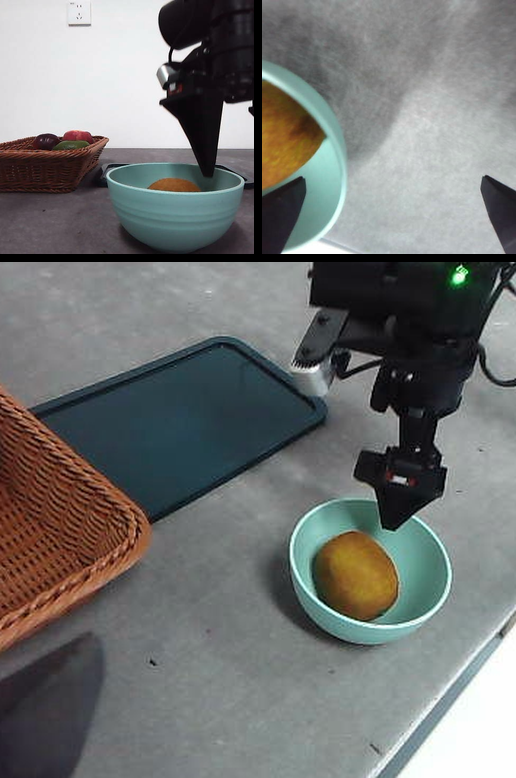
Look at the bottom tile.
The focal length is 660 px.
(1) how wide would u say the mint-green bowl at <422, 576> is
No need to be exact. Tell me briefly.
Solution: Roughly 119 millimeters.
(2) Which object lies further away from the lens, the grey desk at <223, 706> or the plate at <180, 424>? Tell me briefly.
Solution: The plate, by depth.
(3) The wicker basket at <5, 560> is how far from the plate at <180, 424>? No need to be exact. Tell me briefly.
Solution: Somewhere around 200 millimeters.
